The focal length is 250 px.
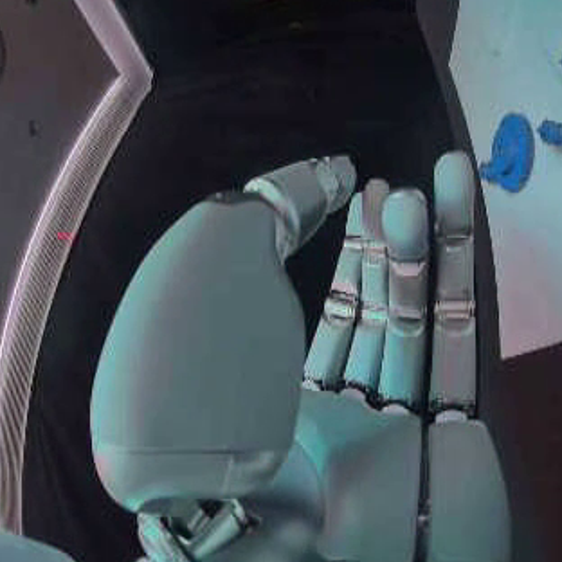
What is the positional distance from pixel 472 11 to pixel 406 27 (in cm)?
95.8

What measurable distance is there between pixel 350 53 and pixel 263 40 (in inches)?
19.95

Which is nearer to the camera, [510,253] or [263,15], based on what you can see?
[510,253]

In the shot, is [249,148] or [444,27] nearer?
[444,27]

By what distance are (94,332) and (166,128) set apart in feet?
2.905

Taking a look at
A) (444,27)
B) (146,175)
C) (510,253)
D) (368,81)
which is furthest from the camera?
(146,175)

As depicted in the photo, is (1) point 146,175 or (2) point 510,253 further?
(1) point 146,175

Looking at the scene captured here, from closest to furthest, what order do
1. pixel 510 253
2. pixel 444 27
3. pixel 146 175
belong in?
1. pixel 510 253
2. pixel 444 27
3. pixel 146 175

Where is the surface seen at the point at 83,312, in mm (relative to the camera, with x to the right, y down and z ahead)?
(-976, 152, 985)

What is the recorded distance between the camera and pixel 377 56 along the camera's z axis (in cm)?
79.5

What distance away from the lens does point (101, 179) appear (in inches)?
47.59

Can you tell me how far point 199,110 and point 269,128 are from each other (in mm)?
451

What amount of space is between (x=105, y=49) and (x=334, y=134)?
62.72 inches

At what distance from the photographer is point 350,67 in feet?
2.690

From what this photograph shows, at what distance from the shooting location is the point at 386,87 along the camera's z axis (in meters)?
0.744

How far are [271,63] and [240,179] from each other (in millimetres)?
554

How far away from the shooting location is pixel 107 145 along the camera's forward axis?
3.897ft

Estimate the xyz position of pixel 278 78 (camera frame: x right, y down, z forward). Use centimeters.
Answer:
(-1.8, -71.5, 92.3)

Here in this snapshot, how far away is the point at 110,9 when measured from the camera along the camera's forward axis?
1.004m

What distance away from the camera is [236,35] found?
1109 millimetres

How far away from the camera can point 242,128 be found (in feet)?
2.978

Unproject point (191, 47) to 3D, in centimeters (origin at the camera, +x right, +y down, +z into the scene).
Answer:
(-59.9, -119.1, 122.1)

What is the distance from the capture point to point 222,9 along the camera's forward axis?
101.2 centimetres
